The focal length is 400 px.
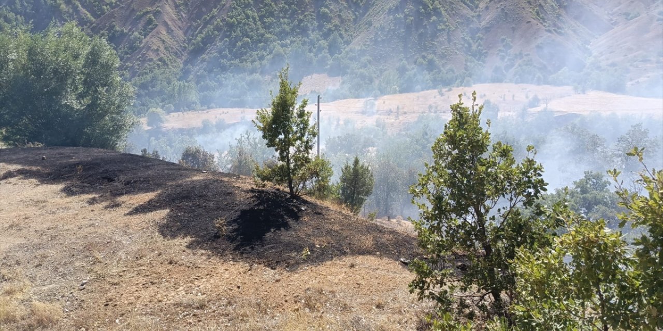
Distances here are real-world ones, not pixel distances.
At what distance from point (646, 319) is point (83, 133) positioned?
27.8 m

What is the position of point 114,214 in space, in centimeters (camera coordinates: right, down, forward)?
(-589, 134, 1075)

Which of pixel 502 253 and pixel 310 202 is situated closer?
pixel 502 253

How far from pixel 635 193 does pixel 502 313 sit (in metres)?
2.67

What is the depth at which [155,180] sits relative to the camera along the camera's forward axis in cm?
1353

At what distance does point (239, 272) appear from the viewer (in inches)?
294

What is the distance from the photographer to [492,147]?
441 cm

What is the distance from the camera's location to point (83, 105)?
946 inches

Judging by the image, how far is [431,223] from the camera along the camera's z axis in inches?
178

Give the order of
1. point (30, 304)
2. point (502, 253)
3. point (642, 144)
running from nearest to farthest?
point (502, 253) → point (30, 304) → point (642, 144)

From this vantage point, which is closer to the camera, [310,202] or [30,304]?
[30,304]

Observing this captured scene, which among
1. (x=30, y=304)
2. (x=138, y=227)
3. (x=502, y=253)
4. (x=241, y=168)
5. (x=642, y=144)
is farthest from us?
(x=642, y=144)

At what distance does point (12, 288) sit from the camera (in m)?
7.49

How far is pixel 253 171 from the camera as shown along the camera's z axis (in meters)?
11.8

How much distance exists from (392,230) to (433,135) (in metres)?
66.1

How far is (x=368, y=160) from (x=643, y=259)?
59610mm

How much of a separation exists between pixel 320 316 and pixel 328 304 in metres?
0.37

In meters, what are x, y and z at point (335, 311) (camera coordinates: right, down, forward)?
(0.06, 2.36, 6.43)

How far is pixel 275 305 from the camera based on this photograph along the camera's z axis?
650 cm

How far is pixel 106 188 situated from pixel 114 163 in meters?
3.13

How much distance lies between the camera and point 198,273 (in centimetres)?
747

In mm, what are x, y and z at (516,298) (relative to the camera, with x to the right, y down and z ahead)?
(1827, 1314, 3926)

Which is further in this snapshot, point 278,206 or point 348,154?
point 348,154
